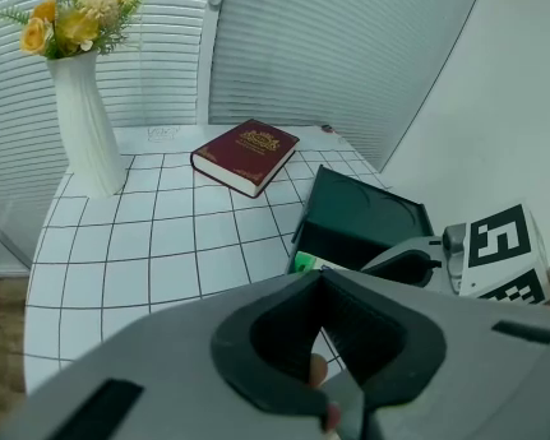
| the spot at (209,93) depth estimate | 46.8 cm |
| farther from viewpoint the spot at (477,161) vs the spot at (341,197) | the spot at (477,161) |
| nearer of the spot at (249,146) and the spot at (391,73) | the spot at (249,146) |
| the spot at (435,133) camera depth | 73.2 cm |
